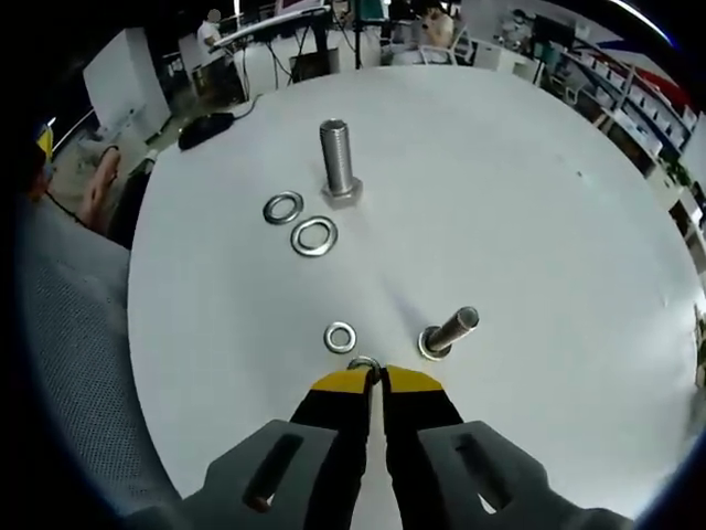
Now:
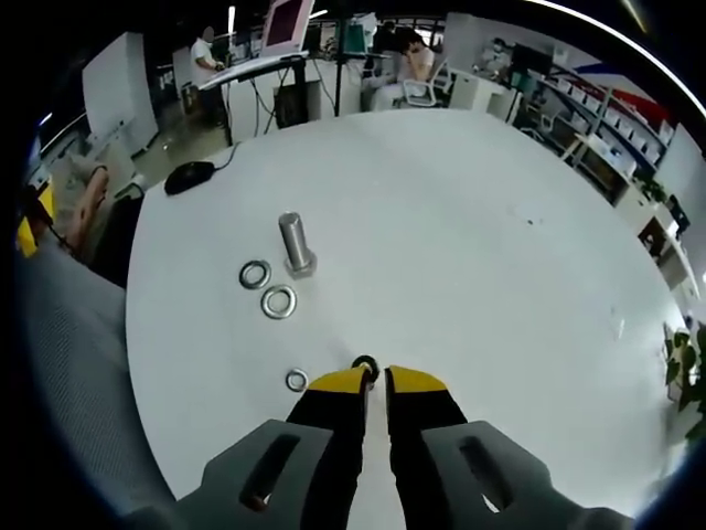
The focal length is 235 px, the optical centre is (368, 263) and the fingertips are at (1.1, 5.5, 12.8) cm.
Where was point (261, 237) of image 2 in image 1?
[291, 171]
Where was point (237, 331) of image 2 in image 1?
[259, 276]
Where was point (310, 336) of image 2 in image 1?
[356, 275]
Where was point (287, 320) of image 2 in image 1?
[325, 257]
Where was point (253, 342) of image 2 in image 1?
[279, 288]
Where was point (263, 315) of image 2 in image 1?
[294, 253]
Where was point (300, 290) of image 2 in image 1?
[341, 221]
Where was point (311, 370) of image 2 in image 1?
[356, 324]
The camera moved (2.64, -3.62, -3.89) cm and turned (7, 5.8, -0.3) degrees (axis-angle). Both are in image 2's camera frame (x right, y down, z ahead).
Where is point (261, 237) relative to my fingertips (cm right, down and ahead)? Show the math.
Same point in image 1: (291, 171)
Lens distortion: too large to triangulate
Depth by eye ≈ 25.3 cm
Right of the camera ≈ -12.5 cm
Down from the camera ≈ -3.0 cm
From the fingertips = (right, down, depth) − fingertips = (-12.5, -3.0, 25.3) − (1.1, 5.5, 12.8) = (-13.6, -8.5, 12.5) cm
If I closed now, would that point be between the fingertips? no
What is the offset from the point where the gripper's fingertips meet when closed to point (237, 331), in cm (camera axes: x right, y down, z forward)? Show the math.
Same point in image 1: (259, 276)
Lens distortion: too large to triangulate
Depth by eye ≈ 18.6 cm
Right of the camera ≈ -12.1 cm
Down from the camera ≈ 6.3 cm
From the fingertips = (right, down, depth) − fingertips = (-12.1, 6.3, 18.6) − (1.1, 5.5, 12.8) = (-13.2, 0.8, 5.8) cm
If I closed now, would that point be between the fingertips? no
